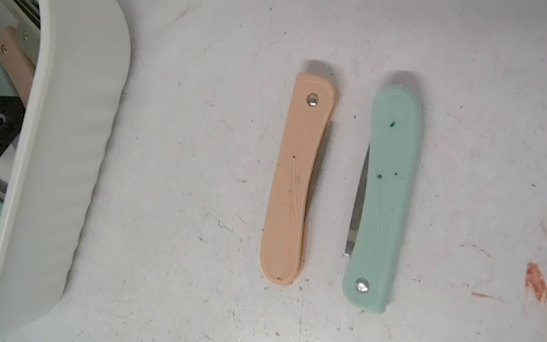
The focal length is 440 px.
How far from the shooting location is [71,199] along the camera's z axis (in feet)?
0.883

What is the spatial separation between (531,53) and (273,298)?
0.534ft

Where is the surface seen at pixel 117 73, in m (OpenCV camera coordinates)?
(-0.088, -0.051, 0.257)

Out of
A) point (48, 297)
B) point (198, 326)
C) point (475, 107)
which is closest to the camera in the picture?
point (475, 107)

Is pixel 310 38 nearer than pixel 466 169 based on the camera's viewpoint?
No

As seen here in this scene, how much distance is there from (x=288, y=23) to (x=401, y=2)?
0.185ft

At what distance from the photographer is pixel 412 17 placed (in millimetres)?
192

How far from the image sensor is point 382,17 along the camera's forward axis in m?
0.198

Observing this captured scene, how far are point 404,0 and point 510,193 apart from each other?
0.090 meters

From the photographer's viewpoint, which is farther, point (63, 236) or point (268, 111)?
point (63, 236)

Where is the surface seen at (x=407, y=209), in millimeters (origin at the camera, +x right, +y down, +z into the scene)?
(62, 17, 197)

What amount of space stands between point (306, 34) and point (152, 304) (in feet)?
0.583

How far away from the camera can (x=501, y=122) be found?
17.7 centimetres

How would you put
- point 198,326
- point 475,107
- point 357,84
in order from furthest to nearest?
point 198,326
point 357,84
point 475,107

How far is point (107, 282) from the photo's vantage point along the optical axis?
0.294 meters

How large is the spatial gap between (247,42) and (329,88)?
0.183 ft

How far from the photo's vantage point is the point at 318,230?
220mm

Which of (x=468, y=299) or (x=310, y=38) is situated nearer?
(x=468, y=299)

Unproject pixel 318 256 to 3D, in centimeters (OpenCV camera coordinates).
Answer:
(2.3, 4.1, 22.1)

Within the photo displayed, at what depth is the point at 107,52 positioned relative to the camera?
24.3 cm

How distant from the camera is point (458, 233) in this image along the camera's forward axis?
0.615ft

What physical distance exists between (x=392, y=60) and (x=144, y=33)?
14.8 centimetres

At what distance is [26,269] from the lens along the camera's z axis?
25.9 centimetres
